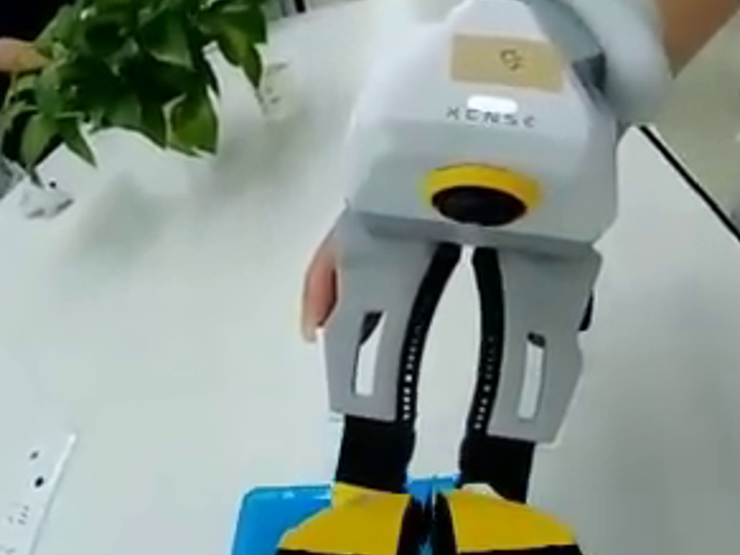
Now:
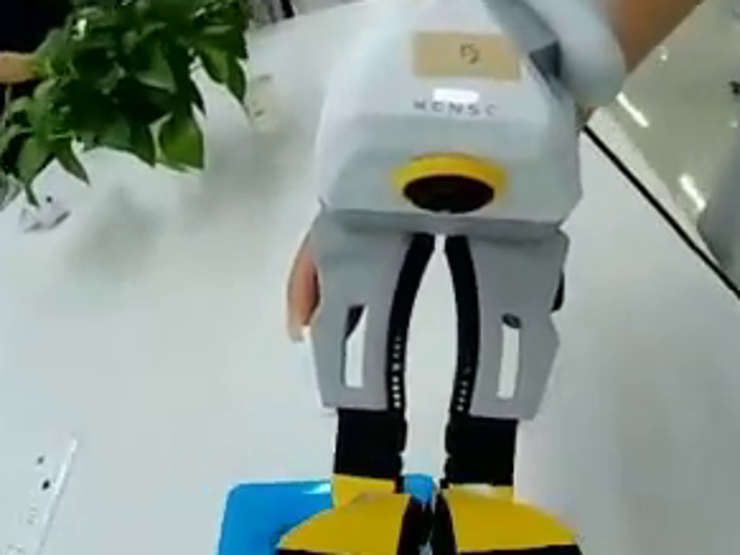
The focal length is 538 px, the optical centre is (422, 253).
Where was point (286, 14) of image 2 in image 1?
[298, 9]
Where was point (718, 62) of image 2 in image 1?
[728, 72]
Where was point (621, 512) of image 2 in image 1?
[670, 517]
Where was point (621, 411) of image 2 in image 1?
[666, 410]
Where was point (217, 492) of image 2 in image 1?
[228, 496]
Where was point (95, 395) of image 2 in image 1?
[95, 387]
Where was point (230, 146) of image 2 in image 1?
[243, 132]
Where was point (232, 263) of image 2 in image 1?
[244, 252]
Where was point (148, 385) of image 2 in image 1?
[153, 377]
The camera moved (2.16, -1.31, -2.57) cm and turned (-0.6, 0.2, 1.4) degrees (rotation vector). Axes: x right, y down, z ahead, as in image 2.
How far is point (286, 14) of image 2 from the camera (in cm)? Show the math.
In image 1: (298, 9)
Lens distortion: too large to triangulate
Estimated depth ~ 178.1 cm
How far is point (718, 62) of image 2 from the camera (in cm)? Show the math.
In image 1: (728, 72)
Lens distortion: too large to triangulate
Estimated depth ~ 284.5 cm
